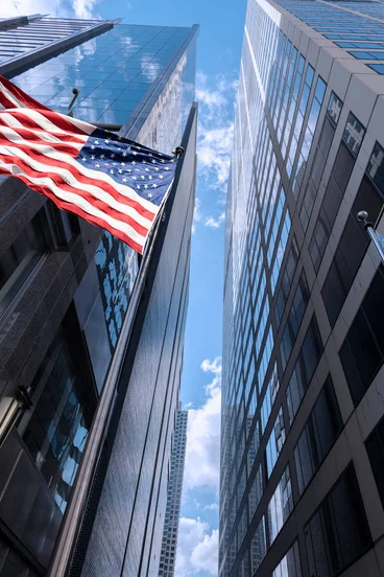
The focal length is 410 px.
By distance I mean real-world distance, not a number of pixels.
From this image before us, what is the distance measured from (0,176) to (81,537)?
10.6 m

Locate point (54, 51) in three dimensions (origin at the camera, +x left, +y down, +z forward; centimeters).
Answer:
(1065, -1835, 3230)

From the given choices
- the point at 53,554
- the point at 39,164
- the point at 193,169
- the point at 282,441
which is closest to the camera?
the point at 53,554

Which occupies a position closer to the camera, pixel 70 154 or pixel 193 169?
pixel 70 154

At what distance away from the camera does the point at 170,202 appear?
83.3 feet

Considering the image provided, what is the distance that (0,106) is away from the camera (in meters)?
9.47

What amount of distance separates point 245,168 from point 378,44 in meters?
46.0

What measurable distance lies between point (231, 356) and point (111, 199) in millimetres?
67574

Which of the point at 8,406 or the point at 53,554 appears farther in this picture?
the point at 8,406

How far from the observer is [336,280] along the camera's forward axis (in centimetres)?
2100

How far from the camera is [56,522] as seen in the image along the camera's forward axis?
516 inches

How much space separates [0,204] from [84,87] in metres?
17.8

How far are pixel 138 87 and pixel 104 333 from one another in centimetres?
1933

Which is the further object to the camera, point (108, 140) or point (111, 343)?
point (111, 343)

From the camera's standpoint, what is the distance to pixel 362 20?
3756 centimetres

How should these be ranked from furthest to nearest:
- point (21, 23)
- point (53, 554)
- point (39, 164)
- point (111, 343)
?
point (21, 23) > point (111, 343) > point (39, 164) > point (53, 554)

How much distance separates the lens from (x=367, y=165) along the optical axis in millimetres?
18192

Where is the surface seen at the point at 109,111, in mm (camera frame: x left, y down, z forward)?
(4713, -10045, 23581)

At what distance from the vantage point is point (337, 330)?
65.7 ft

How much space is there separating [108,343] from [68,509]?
15479 millimetres

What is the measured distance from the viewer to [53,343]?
45.4ft

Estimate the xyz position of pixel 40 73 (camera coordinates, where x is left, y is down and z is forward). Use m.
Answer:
(9.55, -13.48, 26.14)

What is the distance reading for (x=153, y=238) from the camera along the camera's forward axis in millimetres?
8140
